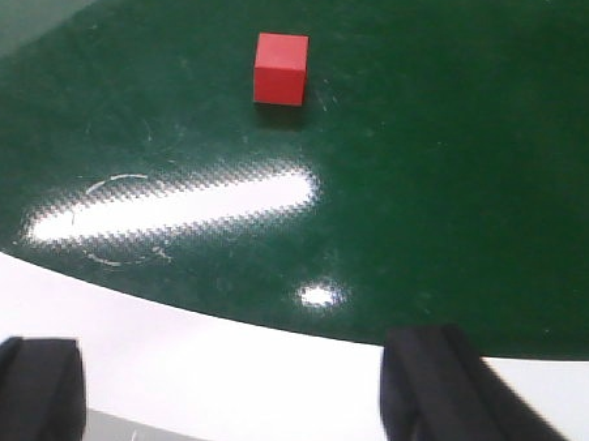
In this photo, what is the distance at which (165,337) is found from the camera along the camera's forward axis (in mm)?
309

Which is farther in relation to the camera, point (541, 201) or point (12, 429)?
point (541, 201)

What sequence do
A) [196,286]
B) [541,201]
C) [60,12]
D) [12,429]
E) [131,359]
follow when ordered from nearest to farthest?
[12,429] < [131,359] < [196,286] < [541,201] < [60,12]

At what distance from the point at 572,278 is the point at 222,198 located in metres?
0.210

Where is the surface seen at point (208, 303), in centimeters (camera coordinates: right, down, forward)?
(-4.9, 4.7, 36.4)

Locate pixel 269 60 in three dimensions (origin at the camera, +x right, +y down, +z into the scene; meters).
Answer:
(-0.017, -0.108, 0.432)

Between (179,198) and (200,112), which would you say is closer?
(179,198)

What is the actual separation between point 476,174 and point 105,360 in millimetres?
261

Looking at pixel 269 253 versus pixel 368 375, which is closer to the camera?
pixel 368 375

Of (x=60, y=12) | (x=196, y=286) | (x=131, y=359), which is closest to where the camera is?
(x=131, y=359)

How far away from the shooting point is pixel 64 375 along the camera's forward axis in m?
0.098

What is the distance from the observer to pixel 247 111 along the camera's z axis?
1.476 ft

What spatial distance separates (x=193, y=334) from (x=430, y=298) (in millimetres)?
142

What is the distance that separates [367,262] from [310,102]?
5.28 inches

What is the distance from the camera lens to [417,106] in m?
0.462

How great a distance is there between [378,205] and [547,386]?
145mm

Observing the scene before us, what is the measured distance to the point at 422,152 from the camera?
1.435ft

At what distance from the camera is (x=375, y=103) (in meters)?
0.461

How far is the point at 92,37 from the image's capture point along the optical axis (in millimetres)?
483

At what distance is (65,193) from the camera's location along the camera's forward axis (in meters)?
0.399

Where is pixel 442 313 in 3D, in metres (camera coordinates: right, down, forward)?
(0.082, 0.052, 0.372)

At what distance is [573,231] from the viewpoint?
0.409 metres
